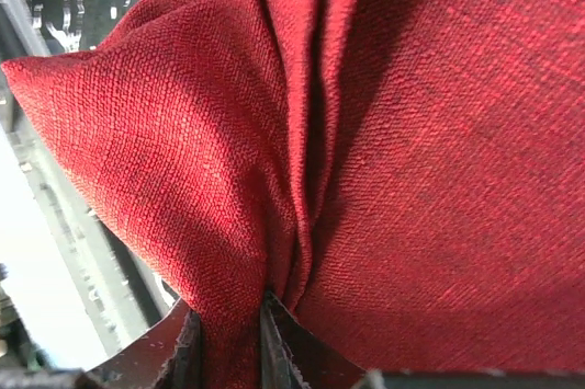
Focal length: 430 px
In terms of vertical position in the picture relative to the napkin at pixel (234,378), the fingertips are further up.
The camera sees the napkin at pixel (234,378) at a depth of 12.3 centimetres.
